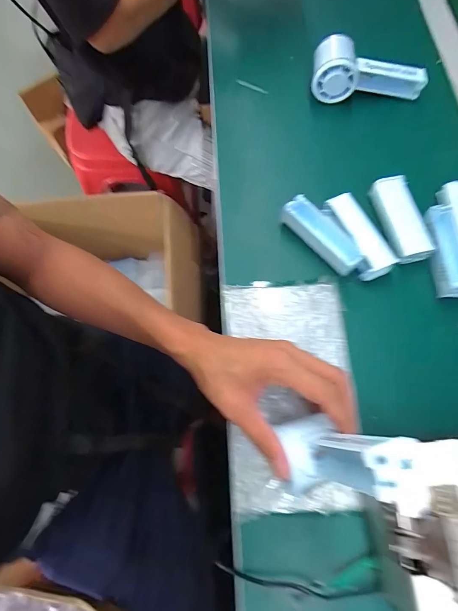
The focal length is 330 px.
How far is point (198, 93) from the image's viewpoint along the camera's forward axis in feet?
2.613

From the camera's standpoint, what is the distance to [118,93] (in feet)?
2.047

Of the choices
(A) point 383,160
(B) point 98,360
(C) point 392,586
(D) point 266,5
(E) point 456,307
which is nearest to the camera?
(C) point 392,586

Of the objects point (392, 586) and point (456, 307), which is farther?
point (456, 307)

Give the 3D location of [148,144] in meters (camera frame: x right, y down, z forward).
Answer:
(-0.170, -0.341, 0.714)

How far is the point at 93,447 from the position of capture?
1.361 ft

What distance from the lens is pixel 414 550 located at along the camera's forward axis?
9.04 inches

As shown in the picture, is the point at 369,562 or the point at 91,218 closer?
the point at 369,562

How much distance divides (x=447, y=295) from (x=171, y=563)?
49.7 cm

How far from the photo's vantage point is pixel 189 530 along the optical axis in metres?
0.506

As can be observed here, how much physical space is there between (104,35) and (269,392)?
21.26 inches

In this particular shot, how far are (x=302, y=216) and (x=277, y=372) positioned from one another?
0.198 m

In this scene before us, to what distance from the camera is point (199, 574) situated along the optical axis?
1.509 ft

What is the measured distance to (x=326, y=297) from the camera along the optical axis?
14.65 inches

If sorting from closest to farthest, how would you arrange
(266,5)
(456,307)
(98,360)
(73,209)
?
(456,307) < (98,360) < (266,5) < (73,209)

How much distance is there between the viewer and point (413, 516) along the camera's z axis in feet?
0.764

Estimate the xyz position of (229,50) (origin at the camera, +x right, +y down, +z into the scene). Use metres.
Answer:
(0.001, -0.467, 0.618)

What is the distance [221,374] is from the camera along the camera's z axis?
0.288 meters

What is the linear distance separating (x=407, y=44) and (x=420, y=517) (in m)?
0.868

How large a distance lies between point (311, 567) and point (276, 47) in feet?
2.303

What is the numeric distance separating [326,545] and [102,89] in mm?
779

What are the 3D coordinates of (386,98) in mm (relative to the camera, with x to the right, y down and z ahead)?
(224, -294, 475)
